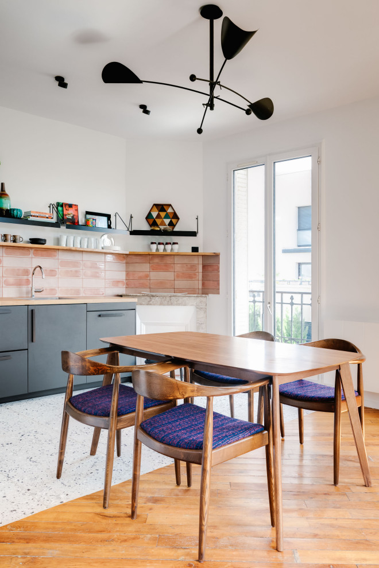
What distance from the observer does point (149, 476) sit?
2369 millimetres

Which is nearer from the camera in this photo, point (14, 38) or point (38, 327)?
point (14, 38)

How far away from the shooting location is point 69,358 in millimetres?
2088

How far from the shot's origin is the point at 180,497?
6.99 feet

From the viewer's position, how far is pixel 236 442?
67.6 inches

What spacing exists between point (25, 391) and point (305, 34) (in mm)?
3609

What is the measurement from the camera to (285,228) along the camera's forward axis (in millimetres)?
4457

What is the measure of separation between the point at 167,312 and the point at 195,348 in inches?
94.2

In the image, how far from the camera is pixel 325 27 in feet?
9.15

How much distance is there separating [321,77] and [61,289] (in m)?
3.25

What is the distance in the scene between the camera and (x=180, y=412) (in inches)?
79.9

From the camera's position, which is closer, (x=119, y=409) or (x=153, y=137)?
(x=119, y=409)

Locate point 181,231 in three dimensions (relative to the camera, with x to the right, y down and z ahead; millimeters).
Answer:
(-100, -630, 5031)

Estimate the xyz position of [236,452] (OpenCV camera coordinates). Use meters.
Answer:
(0.19, 0.69, 1.73)

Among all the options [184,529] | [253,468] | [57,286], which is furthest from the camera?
[57,286]

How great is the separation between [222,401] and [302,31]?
9.81 ft

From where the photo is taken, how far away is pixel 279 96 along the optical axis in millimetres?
3854

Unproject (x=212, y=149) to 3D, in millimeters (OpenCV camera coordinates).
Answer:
(280, -1622, 5059)

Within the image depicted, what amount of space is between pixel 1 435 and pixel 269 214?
10.7 ft

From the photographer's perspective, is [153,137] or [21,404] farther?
[153,137]

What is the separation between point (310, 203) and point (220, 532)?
10.8ft

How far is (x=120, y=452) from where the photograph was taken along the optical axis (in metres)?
2.62

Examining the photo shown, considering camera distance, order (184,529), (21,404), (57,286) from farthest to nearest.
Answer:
(57,286) > (21,404) > (184,529)
